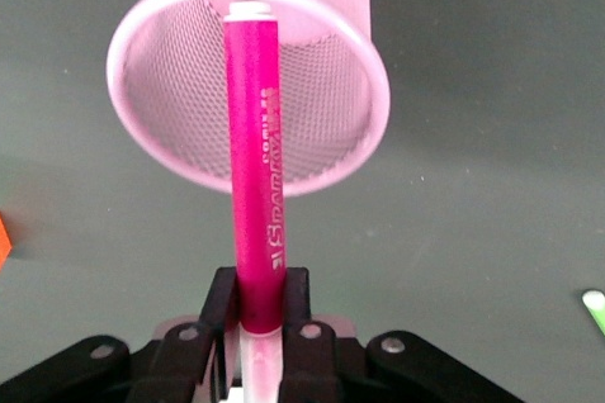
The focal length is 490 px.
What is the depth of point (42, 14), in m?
0.258
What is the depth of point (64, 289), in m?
0.482
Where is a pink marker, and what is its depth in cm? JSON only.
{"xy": [253, 28], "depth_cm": 12.9}
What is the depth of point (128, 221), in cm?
38.7
